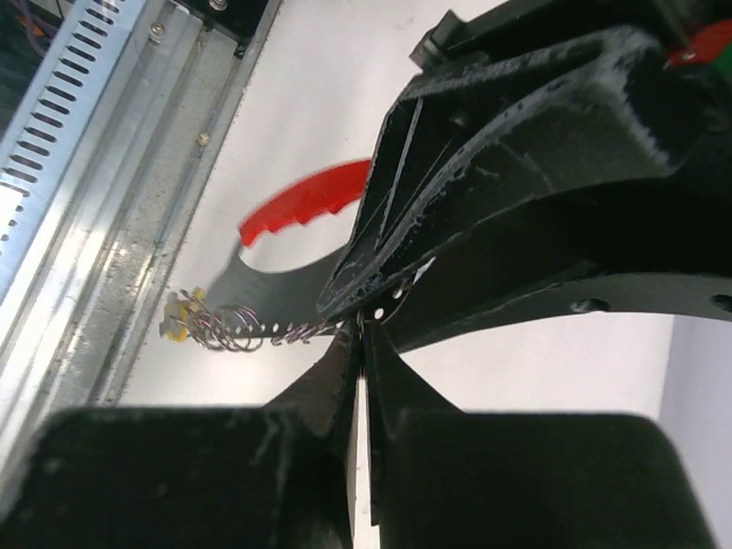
In this image, which is closer: point column 687, row 451 or point column 713, row 243? point column 713, row 243
Give me the depth of point column 498, row 135. Round it. Say it as you would aloud. eight centimetres
How far does point column 342, row 222 sit from point column 713, row 243? Round it. Say it as you would aloud. thirty-four centimetres
From the viewpoint of this shot, is point column 112, row 332 under 70 centimetres away? yes
